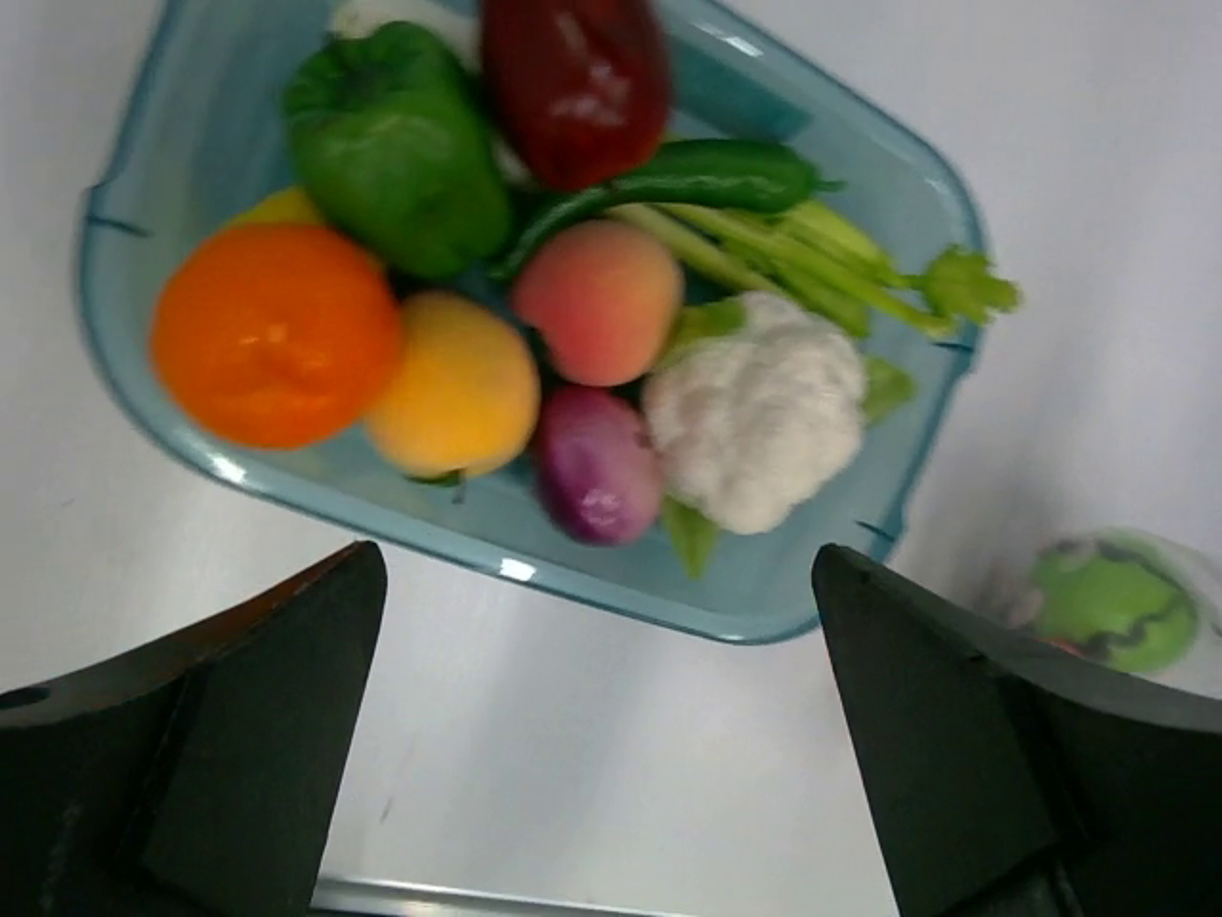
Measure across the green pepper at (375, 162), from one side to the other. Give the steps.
Physical size: about 6.9 cm
Edges: (302, 183), (489, 130)
Apparent size = sqrt((489 - 302)^2 + (183 - 130)^2) = 194 px
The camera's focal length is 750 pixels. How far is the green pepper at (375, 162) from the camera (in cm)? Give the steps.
Depth = focal length * physical size / apparent size = 750 * 6.9 / 194 = 26.7 cm
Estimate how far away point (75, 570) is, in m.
0.344
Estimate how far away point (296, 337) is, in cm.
24.3
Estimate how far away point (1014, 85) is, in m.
0.437
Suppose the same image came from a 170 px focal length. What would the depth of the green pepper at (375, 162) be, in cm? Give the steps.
Depth = focal length * physical size / apparent size = 170 * 6.9 / 194 = 6.0 cm
